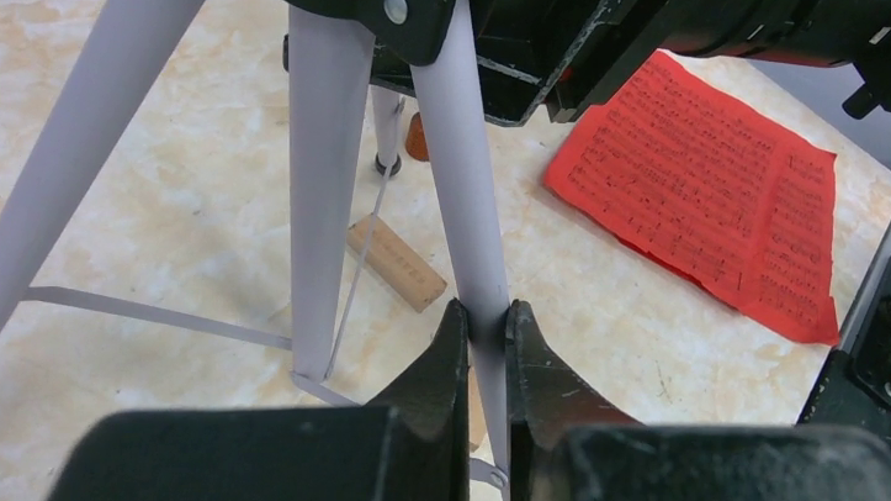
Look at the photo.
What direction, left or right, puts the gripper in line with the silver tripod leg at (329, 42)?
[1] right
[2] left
[2]
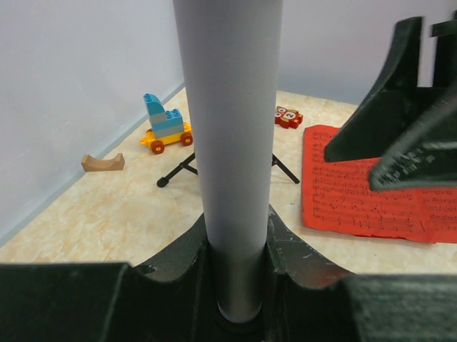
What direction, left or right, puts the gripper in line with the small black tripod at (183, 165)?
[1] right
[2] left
[2]
